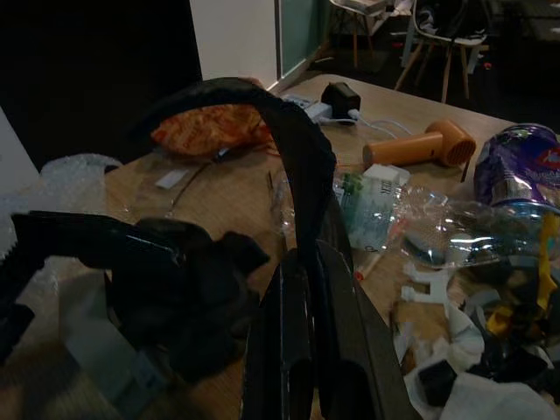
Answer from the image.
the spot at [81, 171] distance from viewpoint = 0.418 m
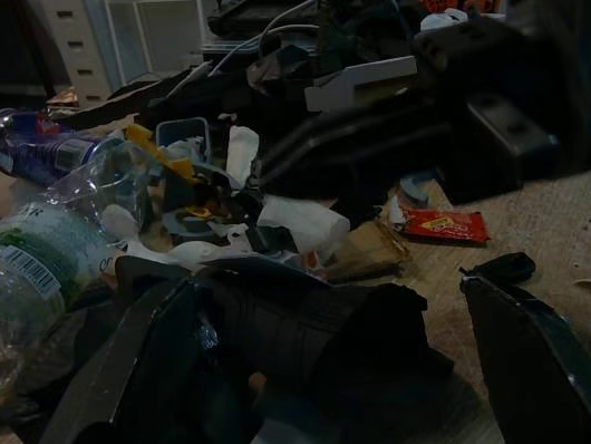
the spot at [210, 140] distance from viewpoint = 0.374 m
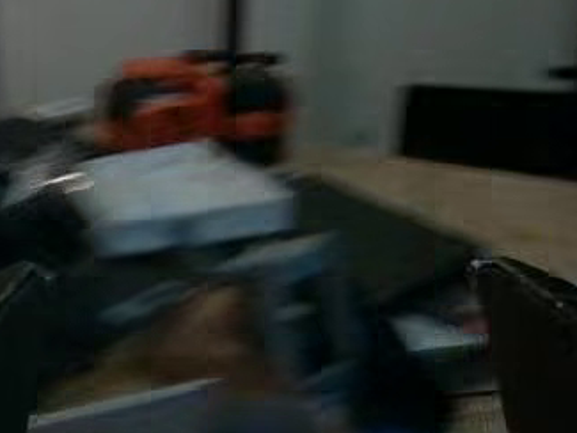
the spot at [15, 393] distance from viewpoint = 0.087 m
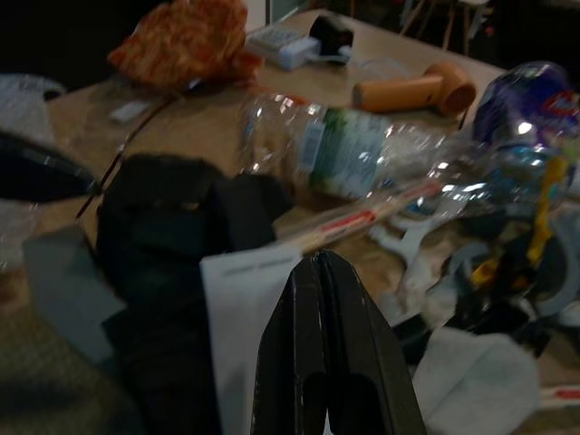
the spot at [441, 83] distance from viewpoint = 0.376 m
